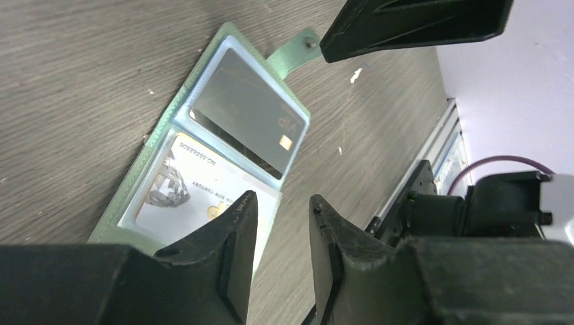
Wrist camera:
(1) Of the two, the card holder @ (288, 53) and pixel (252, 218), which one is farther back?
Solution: That's the card holder @ (288, 53).
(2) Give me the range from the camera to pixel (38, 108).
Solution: Somewhere near 13.0 cm.
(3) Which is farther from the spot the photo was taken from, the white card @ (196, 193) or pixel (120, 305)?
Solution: The white card @ (196, 193) sits farther back.
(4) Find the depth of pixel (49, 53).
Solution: 13.4 cm from the camera.
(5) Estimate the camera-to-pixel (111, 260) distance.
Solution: Somewhere near 3.3 cm.
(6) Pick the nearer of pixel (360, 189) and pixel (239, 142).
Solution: Pixel (239, 142) is in front.
